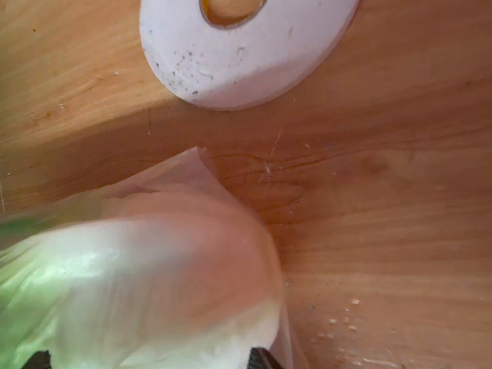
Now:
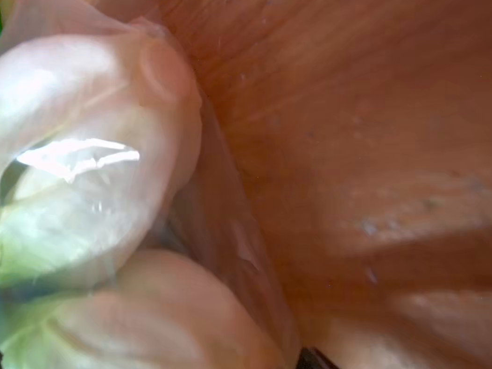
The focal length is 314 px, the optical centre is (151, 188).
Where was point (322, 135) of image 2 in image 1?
[322, 310]
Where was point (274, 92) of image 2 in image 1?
[289, 265]
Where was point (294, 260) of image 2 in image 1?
out of view
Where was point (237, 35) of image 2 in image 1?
[266, 209]
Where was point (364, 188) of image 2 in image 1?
[346, 355]
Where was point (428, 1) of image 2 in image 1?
[403, 259]
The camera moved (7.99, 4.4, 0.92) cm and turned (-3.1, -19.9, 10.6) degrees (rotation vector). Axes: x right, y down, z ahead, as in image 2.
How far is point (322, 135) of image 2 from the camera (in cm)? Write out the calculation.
In image 1: (322, 310)
Lens distortion: small, but non-square pixels can throw off triangulation
Depth by eye ≈ 10.7 cm
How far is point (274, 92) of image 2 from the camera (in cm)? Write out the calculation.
In image 1: (289, 265)
Lens distortion: small, but non-square pixels can throw off triangulation
Depth by eye ≈ 11.8 cm
